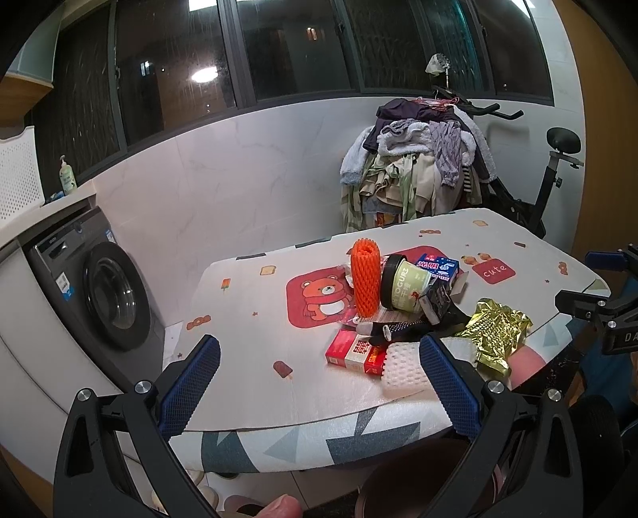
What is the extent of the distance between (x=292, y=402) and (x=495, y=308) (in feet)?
1.163

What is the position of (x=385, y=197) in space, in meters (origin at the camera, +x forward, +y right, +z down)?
(1.010, 0.298, -0.293)

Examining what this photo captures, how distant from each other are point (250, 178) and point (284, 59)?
800 millimetres

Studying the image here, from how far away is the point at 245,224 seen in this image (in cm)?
123.8

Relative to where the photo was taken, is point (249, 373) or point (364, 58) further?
point (364, 58)

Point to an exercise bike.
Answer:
[550, 175]

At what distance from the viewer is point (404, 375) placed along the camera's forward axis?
276mm

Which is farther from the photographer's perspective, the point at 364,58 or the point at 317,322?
the point at 364,58

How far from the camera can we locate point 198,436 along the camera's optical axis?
10.22 inches

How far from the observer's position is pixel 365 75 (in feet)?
4.205

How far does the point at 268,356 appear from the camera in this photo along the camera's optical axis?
0.381 m

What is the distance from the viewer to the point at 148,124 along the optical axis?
37.23 inches

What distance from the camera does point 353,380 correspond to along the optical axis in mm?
317

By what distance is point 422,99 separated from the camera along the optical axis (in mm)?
1031

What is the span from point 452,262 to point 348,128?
108.8 centimetres

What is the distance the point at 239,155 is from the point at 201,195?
27.2 centimetres

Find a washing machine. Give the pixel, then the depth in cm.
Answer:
(107, 295), 83.5 cm

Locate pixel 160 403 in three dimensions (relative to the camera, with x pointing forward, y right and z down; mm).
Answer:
(60, -53, 47)

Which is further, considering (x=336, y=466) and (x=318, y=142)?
(x=318, y=142)
